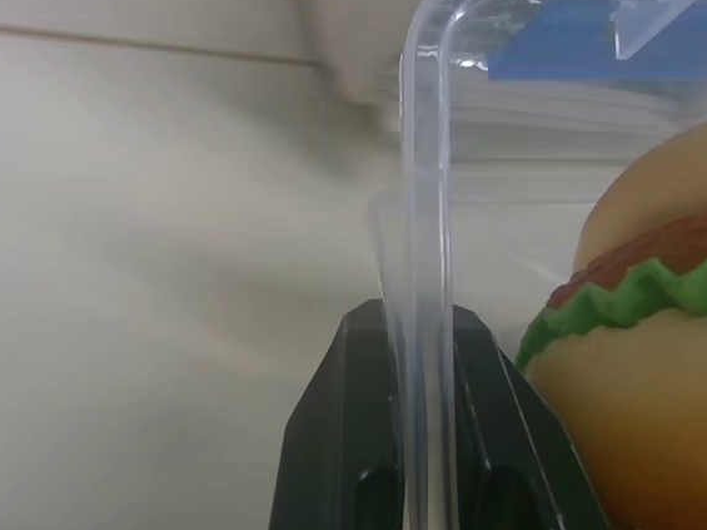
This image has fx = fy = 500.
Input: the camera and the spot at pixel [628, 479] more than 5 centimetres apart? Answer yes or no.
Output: yes
